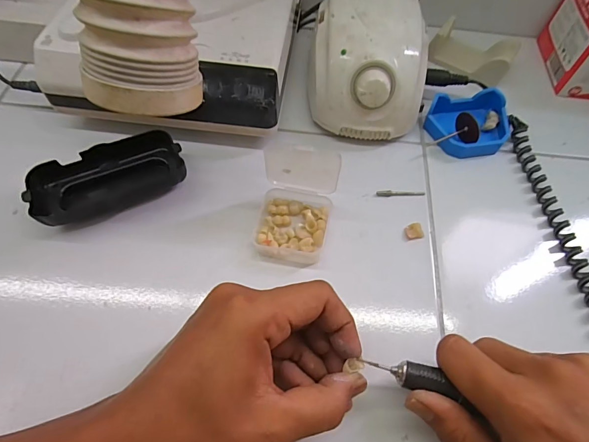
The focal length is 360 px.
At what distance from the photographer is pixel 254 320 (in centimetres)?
18.4

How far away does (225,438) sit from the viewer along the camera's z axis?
0.565ft

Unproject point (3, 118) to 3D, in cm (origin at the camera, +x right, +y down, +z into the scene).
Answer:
(-27.1, -9.6, 36.3)

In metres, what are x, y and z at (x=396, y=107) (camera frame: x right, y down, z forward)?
(0.090, -0.099, 0.311)

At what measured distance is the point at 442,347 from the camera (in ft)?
0.70

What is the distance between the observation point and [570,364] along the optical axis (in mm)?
176

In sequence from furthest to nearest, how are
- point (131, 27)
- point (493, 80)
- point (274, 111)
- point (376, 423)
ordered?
point (493, 80) > point (274, 111) > point (376, 423) > point (131, 27)

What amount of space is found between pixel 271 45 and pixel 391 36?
0.332 ft

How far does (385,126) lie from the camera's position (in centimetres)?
32.2

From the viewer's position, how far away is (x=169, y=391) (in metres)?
0.17

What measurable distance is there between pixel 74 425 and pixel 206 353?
0.07 m

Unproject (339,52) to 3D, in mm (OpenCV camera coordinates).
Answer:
(38, -141, 303)

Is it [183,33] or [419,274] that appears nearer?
[183,33]

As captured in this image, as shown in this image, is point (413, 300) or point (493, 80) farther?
point (493, 80)

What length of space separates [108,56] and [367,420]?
0.25 m

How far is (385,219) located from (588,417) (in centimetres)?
18.1

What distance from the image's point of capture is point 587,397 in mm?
165

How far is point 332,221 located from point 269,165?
0.07 meters

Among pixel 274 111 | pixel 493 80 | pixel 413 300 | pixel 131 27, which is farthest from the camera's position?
pixel 493 80

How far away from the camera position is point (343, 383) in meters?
0.20

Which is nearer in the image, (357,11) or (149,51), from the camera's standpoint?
(149,51)

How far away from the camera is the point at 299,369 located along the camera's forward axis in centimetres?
22.8

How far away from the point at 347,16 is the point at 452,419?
30.9cm
